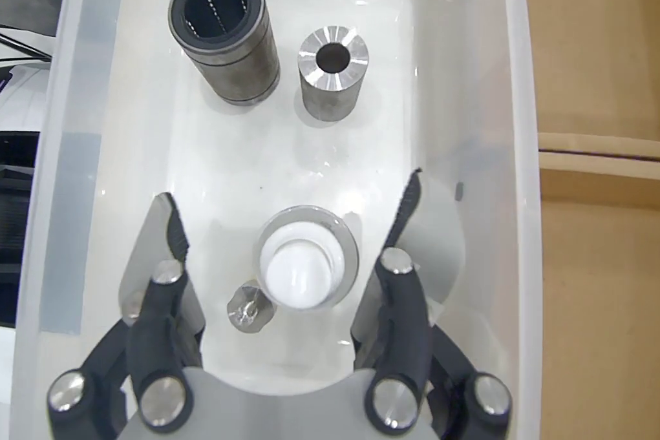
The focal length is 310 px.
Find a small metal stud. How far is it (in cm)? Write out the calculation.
Position in the image: (244, 309)
Edge pixels: (236, 290), (262, 328)
Size in the image = √((262 - 236)² + (328 - 290)²) = 46 px
Actual size ≈ 2.4 cm
Distance from the camera = focal length × actual size / size in the image = 310 × 2.4 / 46 = 16.2 cm
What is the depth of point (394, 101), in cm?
21.0
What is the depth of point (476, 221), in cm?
13.3
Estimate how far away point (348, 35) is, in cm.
16.5
